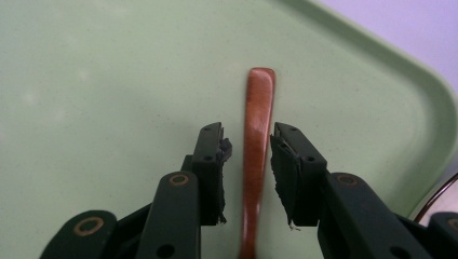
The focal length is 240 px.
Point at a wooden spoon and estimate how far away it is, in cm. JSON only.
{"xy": [257, 141], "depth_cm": 13.8}
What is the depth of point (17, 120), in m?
0.16
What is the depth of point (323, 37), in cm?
13.5
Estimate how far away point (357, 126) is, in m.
0.13
